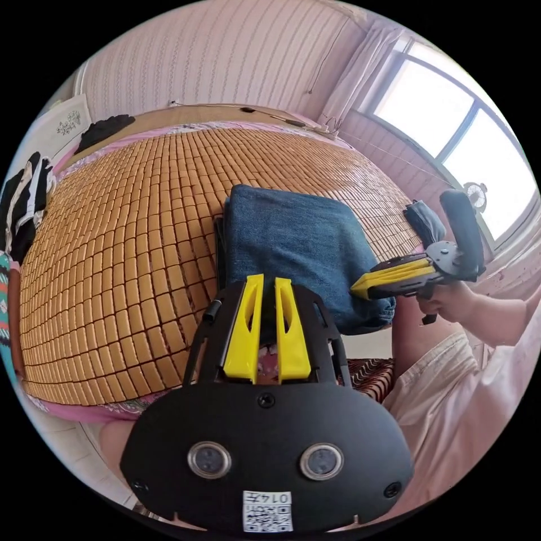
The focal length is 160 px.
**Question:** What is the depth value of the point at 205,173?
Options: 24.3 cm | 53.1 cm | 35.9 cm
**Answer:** 35.9 cm

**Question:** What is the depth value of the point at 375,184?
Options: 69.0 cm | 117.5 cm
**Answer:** 69.0 cm

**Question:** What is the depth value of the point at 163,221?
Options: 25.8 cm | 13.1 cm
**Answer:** 25.8 cm

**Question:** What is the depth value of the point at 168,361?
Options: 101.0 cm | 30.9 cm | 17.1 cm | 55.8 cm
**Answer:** 17.1 cm

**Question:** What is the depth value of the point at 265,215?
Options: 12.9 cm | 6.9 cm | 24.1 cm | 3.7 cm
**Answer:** 24.1 cm

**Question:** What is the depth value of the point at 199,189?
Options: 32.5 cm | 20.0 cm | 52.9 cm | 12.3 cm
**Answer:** 32.5 cm

